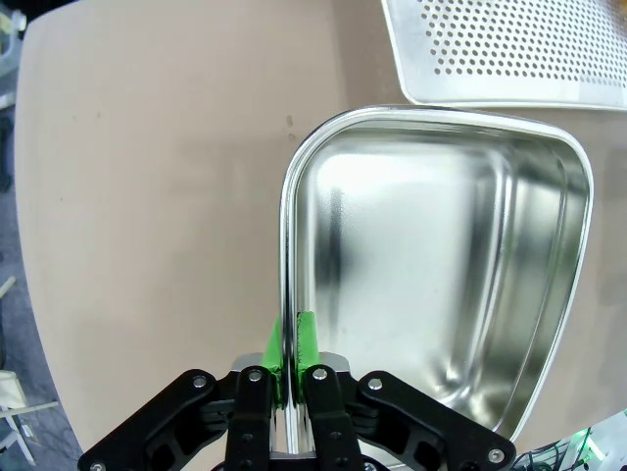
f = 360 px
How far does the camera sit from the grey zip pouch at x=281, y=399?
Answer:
Not found
is the surface at x=229, y=294 further away than 100 mm from cam
Answer yes or no.
Answer:
Yes
In the actual world, the surface at x=598, y=301 is how far from the surface at x=173, y=210?
Answer:
Approx. 492 mm
How far from the empty tin at x=441, y=245 is the surface at x=217, y=182?
Answer:
Approx. 194 mm
